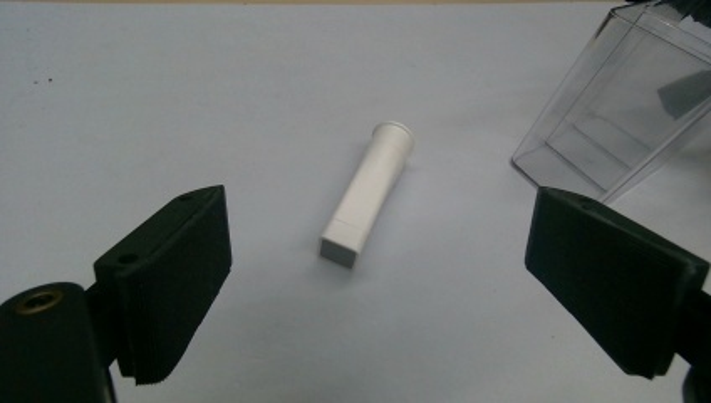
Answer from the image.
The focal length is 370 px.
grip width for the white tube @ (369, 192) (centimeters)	2.0
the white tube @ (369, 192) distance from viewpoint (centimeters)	18.5
